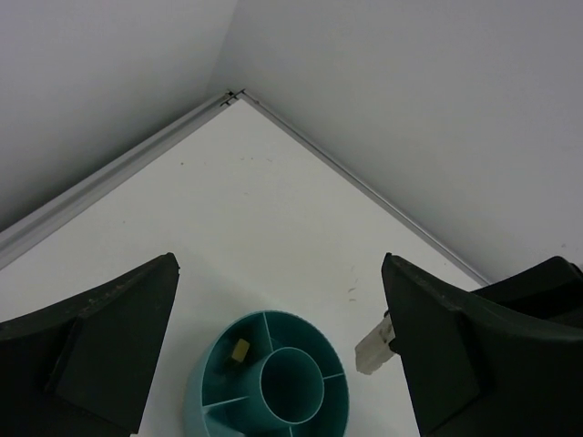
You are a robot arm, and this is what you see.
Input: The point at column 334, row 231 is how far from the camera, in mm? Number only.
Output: 603
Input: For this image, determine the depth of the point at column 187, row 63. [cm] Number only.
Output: 64.1
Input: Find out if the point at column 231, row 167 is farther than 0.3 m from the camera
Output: Yes.
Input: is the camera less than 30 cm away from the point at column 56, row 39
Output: No.
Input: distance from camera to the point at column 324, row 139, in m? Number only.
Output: 0.760
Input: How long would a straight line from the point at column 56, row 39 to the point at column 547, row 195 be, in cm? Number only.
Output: 76.7
